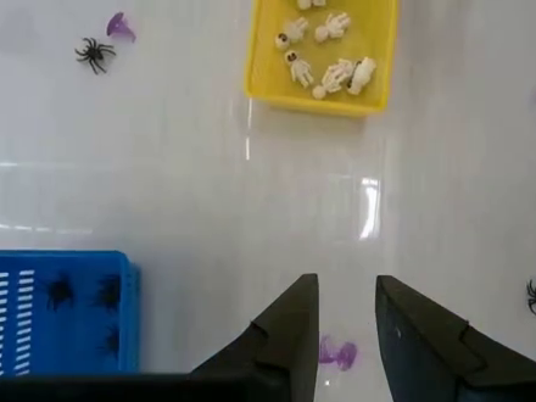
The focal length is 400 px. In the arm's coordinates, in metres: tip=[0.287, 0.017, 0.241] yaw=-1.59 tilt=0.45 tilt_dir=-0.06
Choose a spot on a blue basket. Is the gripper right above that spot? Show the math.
Blue basket: pixel (54, 324)
Where the gripper would land: (320, 271)
Gap right in the picture ≈ -0.231 m
Gap up in the picture ≈ -0.044 m
Picture right, in the arm's axes = (cos(yaw), sin(yaw)) = (cos(-1.59), sin(-1.59)) = (-0.019, -1.000)
Picture up, in the arm's axes = (-sin(yaw), cos(yaw)) = (1.000, -0.019)
Move = gap right · picture right + gap up · picture up = -0.231 · (-0.019, -1.000) + (-0.044) · (1.000, -0.019) = (-0.040, 0.232) m
Target = tip + move = (0.287, 0.017) + (-0.040, 0.232) = (0.247, 0.249) m
Distance to move = √((-0.040)² + 0.232²) = 0.235 m
Lined up (within 0.02 m)? 0.235 ≥ 0.02, so no
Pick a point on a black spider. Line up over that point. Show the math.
Black spider: pixel (94, 50)
Where the gripper would land: (320, 271)
Gap right in the picture ≈ -0.204 m
Gap up in the picture ≈ 0.200 m
Picture right, in the arm's axes = (cos(yaw), sin(yaw)) = (cos(-1.59), sin(-1.59)) = (-0.019, -1.000)
Picture up, in the arm's axes = (-sin(yaw), cos(yaw)) = (1.000, -0.019)
Move = gap right · picture right + gap up · picture up = -0.204 · (-0.019, -1.000) + 0.200 · (1.000, -0.019) = (0.204, 0.200) m
Target = tip + move = (0.287, 0.017) + (0.204, 0.200) = (0.491, 0.217) m
Distance to move = √(0.204² + 0.200²) = 0.286 m
Lined up before moving (within 0.02 m)? 0.286 ≥ 0.02, so no
